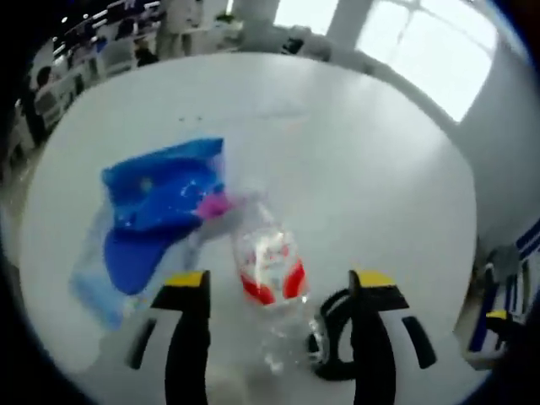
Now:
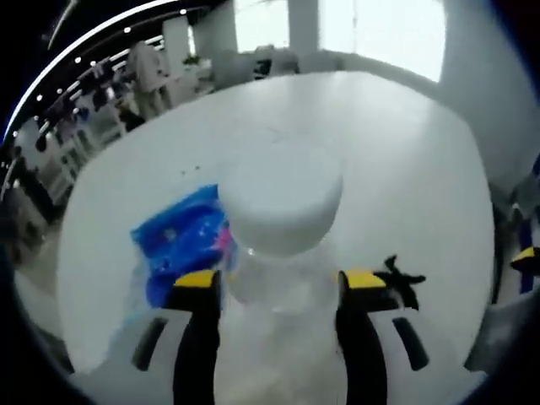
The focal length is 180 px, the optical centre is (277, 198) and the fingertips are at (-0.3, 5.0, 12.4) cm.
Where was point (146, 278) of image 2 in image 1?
[107, 228]
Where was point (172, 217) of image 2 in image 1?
[153, 165]
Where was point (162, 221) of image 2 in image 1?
[139, 167]
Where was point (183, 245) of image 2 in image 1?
[158, 201]
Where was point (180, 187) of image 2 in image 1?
[175, 134]
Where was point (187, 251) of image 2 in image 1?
[161, 210]
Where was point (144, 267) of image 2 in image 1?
[108, 216]
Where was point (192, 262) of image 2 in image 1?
[163, 224]
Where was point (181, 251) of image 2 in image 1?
[154, 208]
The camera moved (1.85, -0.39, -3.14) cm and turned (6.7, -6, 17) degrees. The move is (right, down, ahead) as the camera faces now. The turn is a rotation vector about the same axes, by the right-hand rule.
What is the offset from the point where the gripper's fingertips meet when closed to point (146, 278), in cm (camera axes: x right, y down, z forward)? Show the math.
In image 1: (107, 228)
Lens distortion: large, but it has little effect on this depth
With the camera's turn undone = (107, 228) rotated by (-6.7, 6, -17) degrees = (151, 291)
Parallax in y = 291 - 278 = 13 px
Pixels from centre = 291 - 198 = 93 px
Depth = (focal length · move down - pixels from centre · move ahead) / parallax = (180 · (-0.39) - 93 · (-3.14)) / 13 = (-70.2 - (-292.02)) / 13 = 221.82 / 13 = 17.1 cm
Right of the camera ≈ -17.1 cm
Down from the camera ≈ 10.4 cm
From the fingertips = (right, down, depth) - fingertips = (-17.1, 10.4, 17.1) - (-0.3, 5.0, 12.4) = (-16.8, 5.4, 4.7) cm
If I closed now, would that point be between the fingertips? no
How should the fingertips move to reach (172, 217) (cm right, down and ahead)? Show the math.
In image 1: (153, 165)
Lens distortion: too large to triangulate
Depth by eye ≈ 18.7 cm
Right of the camera ≈ -12.5 cm
Down from the camera ≈ 2.2 cm
From the fingertips = (right, down, depth) - fingertips = (-12.5, 2.2, 18.7) - (-0.3, 5.0, 12.4) = (-12.2, -2.8, 6.3) cm
If I closed now, would that point be between the fingertips? no
